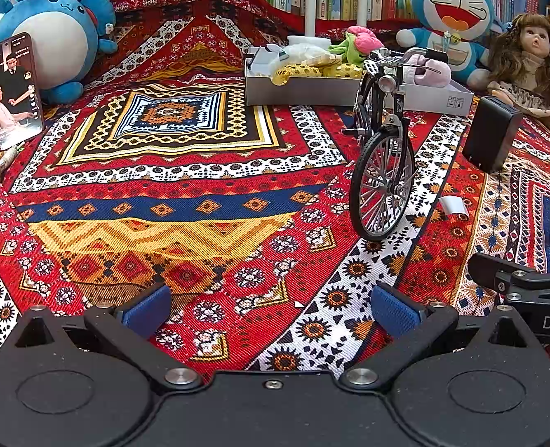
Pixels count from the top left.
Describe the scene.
A black gripper with blue pads reaches over a colourful, mostly red patterned cloth. A model bicycle stands on the cloth near a box of assorted items and a small black object. Plush toys, a doll and a row of books are in the background.
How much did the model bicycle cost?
I can't tell the model bicycle's price from a photo.
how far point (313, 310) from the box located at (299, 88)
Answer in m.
0.255 meters
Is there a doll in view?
Yes, at the upper right.
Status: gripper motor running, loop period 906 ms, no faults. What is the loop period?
906 ms
